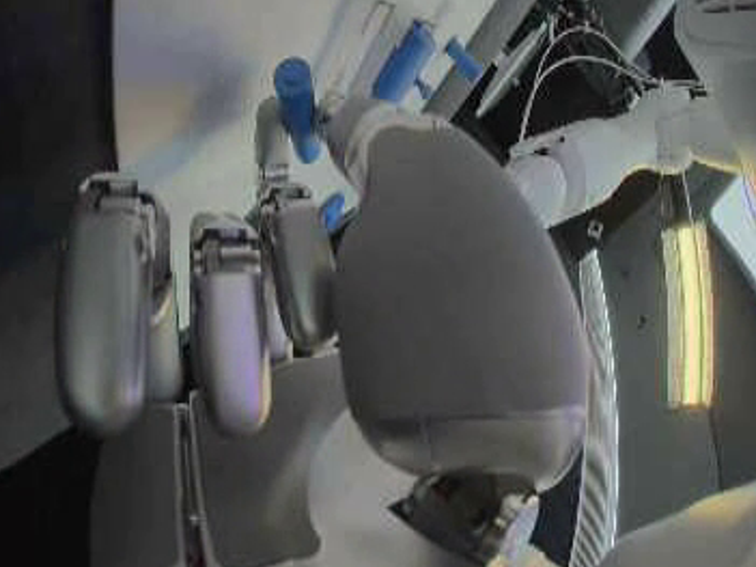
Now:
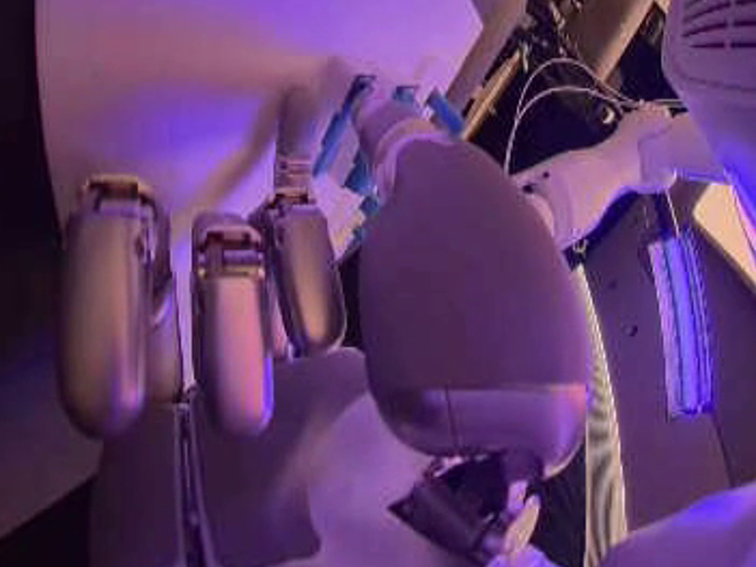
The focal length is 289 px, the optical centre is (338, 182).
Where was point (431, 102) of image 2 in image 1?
[450, 51]
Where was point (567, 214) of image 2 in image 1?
[580, 184]
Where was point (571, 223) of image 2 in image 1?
[584, 193]
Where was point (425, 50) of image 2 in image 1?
out of view
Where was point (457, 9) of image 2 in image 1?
out of view
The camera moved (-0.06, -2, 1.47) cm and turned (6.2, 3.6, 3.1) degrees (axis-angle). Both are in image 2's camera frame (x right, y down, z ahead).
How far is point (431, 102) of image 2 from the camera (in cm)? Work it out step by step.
Same point in image 1: (450, 51)
Lens distortion: too large to triangulate
Depth by eye: about 26.9 cm
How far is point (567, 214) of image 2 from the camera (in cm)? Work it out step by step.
Same point in image 1: (580, 184)
Lens distortion: too large to triangulate
Depth by eye: about 33.9 cm
